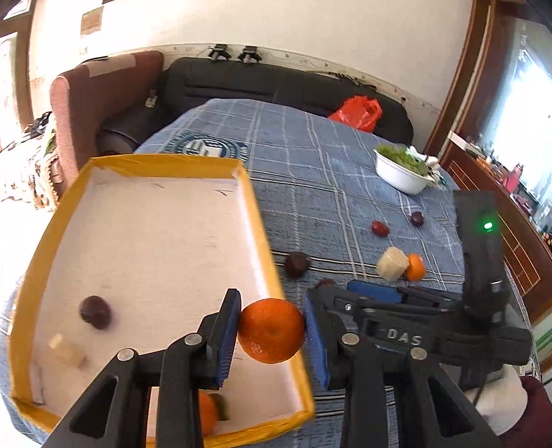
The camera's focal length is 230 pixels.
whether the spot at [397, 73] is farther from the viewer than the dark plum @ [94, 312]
yes
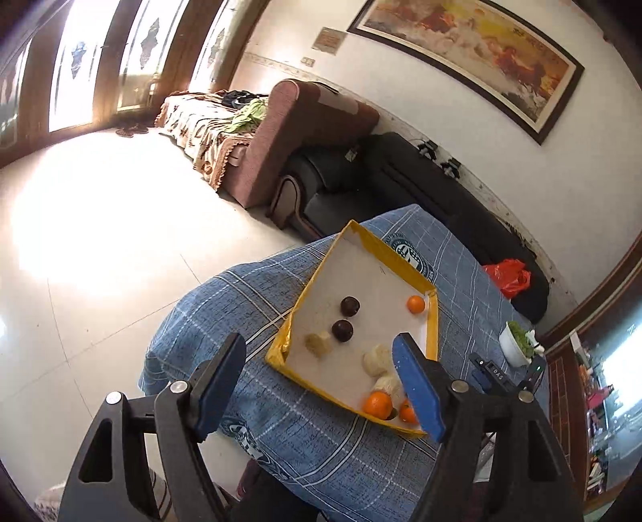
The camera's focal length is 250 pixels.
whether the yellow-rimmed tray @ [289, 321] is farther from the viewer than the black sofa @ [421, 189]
no
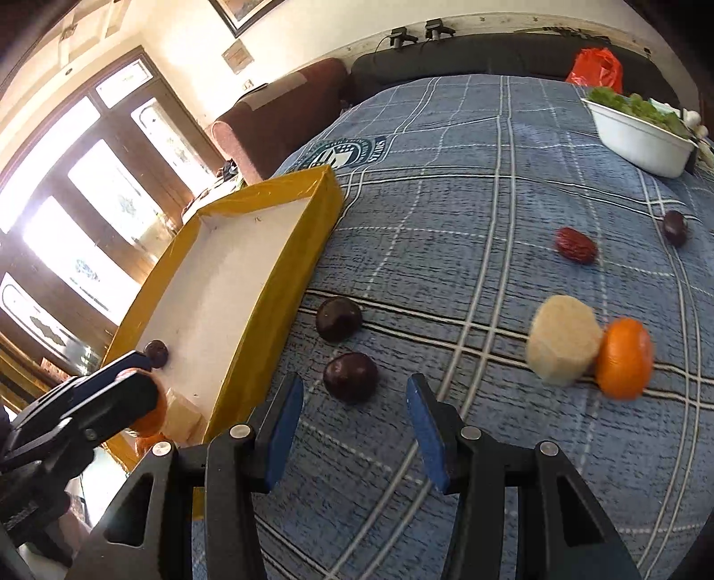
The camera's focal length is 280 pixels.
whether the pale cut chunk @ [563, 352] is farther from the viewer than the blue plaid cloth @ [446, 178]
no
